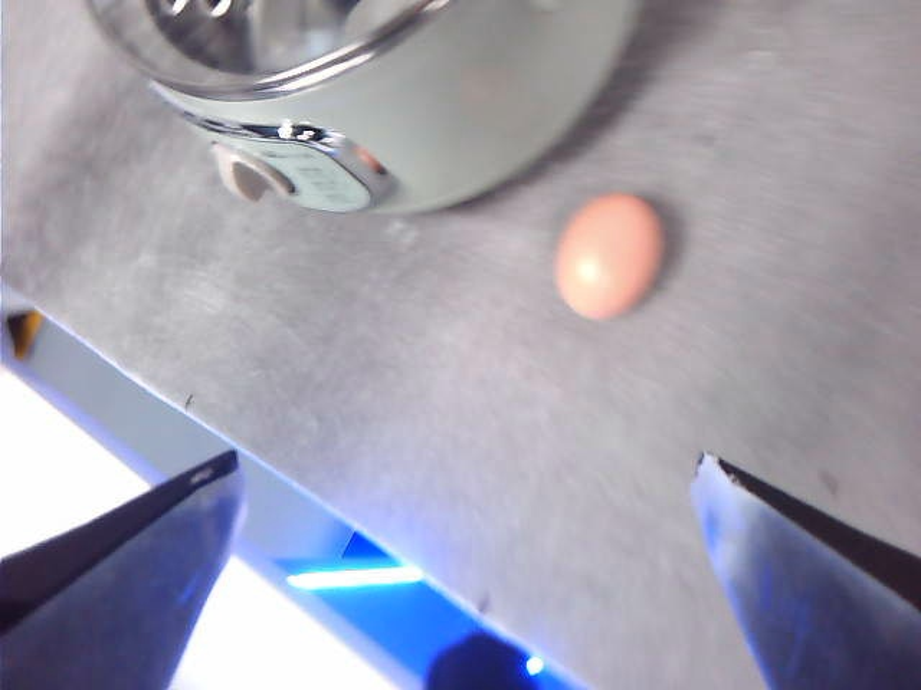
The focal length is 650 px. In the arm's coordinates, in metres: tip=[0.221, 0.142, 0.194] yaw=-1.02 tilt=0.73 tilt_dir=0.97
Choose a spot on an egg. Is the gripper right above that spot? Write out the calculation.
Egg: at (610, 255)
Spot straight below the gripper: (602, 504)
Offset right in the picture ≈ 0.014 m
Offset up in the picture ≈ 0.107 m
Picture right, in the arm's axes = (cos(yaw), sin(yaw)) = (cos(-1.02), sin(-1.02)) = (0.523, -0.852)
Picture up, in the arm's axes = (-sin(yaw), cos(yaw)) = (0.852, 0.523)
Move = offset right × picture right + offset up × picture up = 0.014 × (0.523, -0.852) + 0.107 × (0.852, 0.523) = (0.098, 0.044) m
New position = tip + move = (0.221, 0.142) + (0.098, 0.044) = (0.319, 0.186) m
Length of the move = √(0.098² + 0.044²) = 0.107 m
Lined up (within 0.02 m)? 0.107 ≥ 0.02, so no
